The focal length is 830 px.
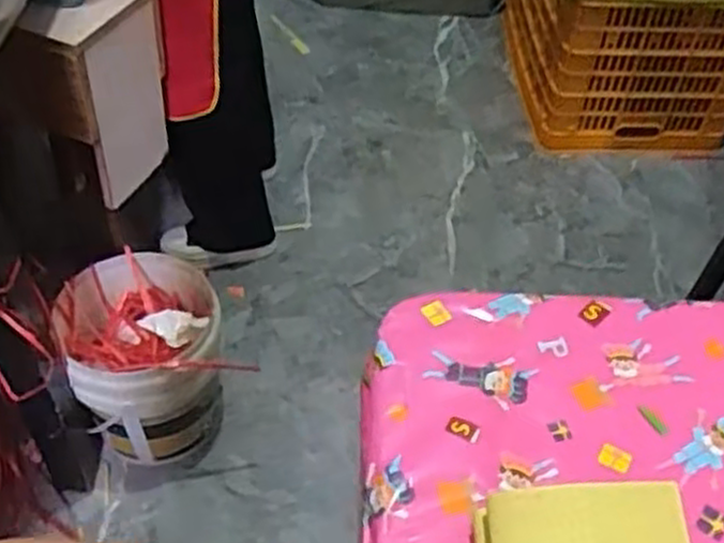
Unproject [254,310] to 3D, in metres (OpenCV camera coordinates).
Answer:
(-0.206, 0.074, 1.595)

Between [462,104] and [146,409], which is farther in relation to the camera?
[462,104]

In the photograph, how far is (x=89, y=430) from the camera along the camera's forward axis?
1.275m

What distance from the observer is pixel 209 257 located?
165.9cm

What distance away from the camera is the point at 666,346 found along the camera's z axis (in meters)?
0.635

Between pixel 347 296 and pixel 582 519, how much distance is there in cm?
113.6

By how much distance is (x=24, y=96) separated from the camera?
1.201 m

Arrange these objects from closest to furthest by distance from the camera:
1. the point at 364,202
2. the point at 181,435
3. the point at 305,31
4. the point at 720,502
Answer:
the point at 720,502, the point at 181,435, the point at 364,202, the point at 305,31

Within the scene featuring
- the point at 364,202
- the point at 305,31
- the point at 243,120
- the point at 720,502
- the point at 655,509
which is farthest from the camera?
the point at 305,31

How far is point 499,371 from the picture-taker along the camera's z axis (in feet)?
2.009

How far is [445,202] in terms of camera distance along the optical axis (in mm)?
1827

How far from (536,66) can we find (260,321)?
894mm

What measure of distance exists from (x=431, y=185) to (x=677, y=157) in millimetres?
564

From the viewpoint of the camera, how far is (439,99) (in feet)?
6.722

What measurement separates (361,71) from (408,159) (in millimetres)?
281

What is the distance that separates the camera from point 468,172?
6.122 ft

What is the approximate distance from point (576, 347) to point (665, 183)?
1.371 m

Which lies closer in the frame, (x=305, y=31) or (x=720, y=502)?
(x=720, y=502)

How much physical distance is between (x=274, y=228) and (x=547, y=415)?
1144 millimetres

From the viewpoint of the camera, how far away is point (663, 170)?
1.882 metres

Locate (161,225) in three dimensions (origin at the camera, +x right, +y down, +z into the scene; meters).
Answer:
(-0.395, -0.091, 1.643)

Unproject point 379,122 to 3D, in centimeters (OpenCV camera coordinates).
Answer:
(4.2, -35.2, 196.8)

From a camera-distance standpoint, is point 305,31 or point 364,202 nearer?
point 364,202
